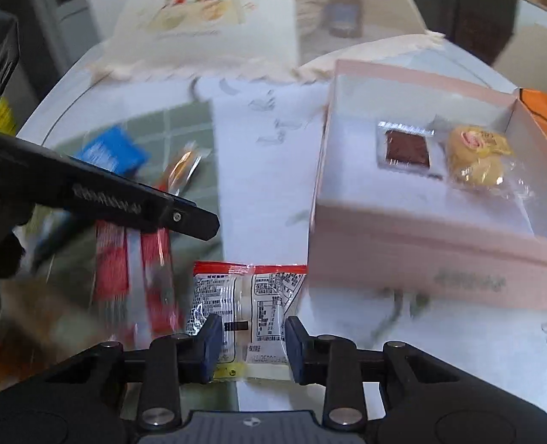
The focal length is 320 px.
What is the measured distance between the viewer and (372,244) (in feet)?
0.479

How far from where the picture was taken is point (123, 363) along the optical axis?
0.258 ft

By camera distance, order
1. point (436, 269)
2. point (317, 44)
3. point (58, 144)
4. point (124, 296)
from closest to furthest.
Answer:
point (436, 269) < point (124, 296) < point (58, 144) < point (317, 44)

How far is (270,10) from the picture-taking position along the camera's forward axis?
35.4 cm

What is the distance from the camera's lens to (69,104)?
41.8cm

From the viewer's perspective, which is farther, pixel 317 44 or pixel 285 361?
pixel 317 44

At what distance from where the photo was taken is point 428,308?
0.167m

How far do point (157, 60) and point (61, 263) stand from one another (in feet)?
1.162

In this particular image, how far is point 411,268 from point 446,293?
33mm

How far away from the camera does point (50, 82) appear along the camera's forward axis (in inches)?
97.31

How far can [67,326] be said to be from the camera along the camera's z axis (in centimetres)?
16.8

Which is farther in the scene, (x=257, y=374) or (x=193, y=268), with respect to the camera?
(x=193, y=268)

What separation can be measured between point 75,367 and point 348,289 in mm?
148

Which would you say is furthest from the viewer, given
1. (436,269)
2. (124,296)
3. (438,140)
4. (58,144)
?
(58,144)

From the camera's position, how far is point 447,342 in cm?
15.3

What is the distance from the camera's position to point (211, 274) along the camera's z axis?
0.184 meters

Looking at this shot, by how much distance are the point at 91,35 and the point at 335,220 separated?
3.893 m

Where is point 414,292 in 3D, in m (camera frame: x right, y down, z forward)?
(0.082, 0.039, 0.168)

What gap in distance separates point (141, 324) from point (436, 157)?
26.1 cm

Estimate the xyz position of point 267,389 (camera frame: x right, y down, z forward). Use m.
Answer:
(-0.002, 0.084, 0.145)

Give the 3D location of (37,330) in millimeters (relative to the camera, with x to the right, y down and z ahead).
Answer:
(-160, 71, 164)

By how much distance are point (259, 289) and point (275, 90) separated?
0.219m

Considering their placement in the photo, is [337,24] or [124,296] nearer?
[124,296]
